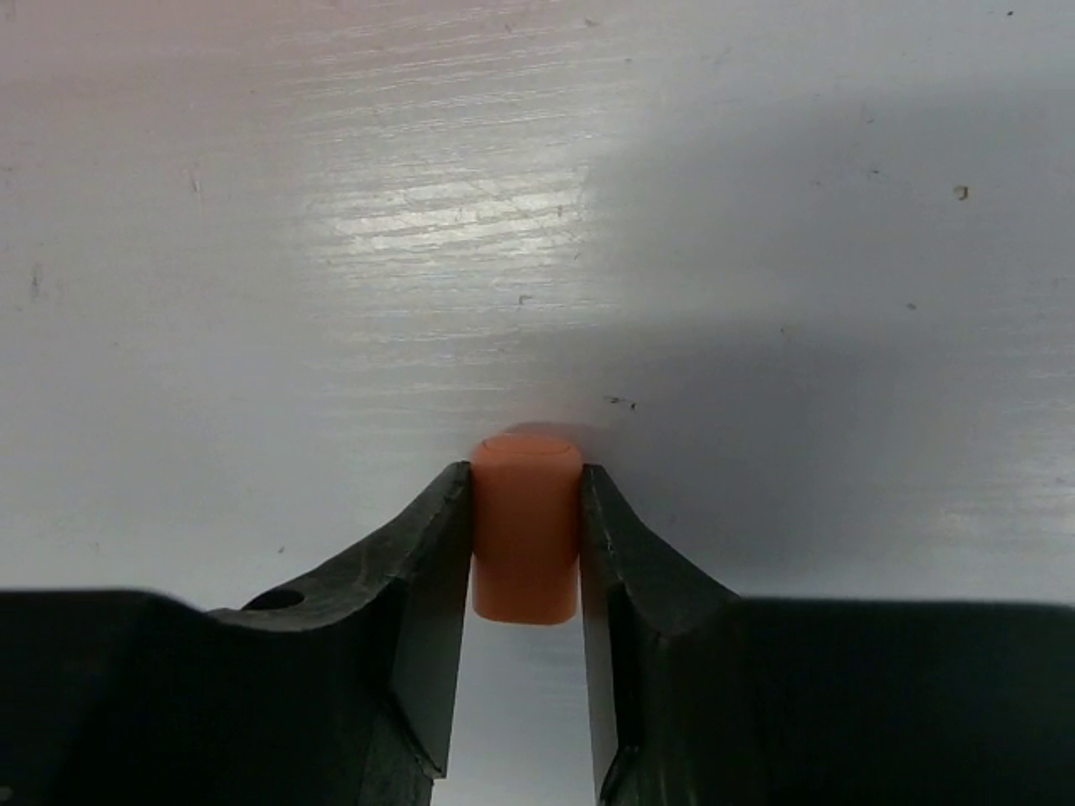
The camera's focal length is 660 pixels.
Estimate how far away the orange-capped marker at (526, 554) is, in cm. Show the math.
Physical size ≈ 4.0 cm
Endpoints: (526, 435), (526, 623)
Size in pixels = 623 - 435 = 188 px
Depth = focal length × physical size / size in pixels = 660 × 4.0 / 188 = 14.0 cm
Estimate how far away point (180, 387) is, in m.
0.156
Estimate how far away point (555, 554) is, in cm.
13.6
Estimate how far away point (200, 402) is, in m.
0.156
